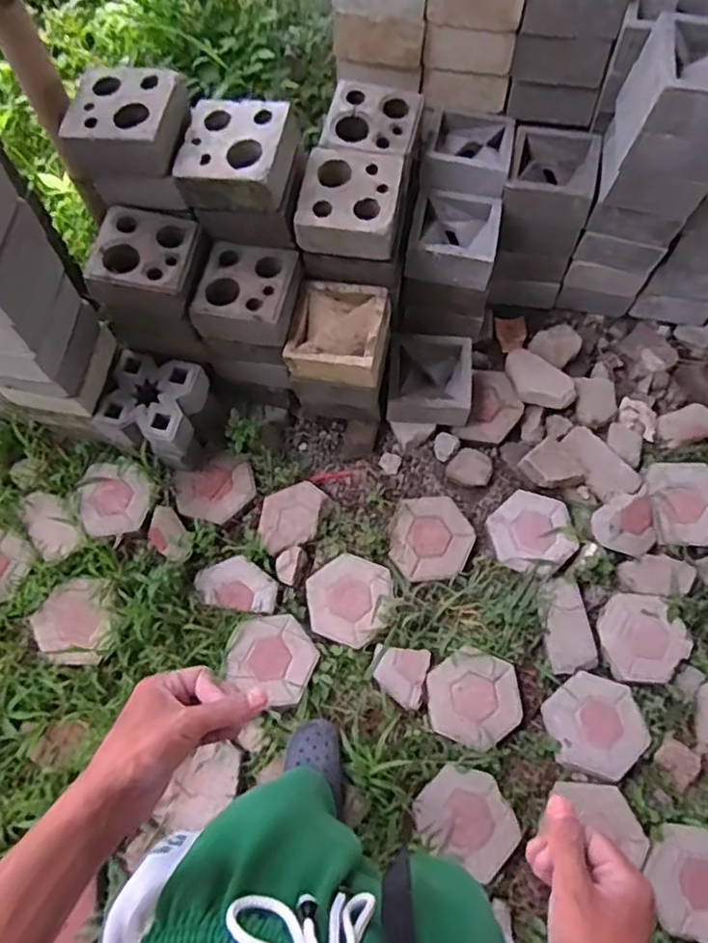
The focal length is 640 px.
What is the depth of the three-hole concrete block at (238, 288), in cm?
140.1
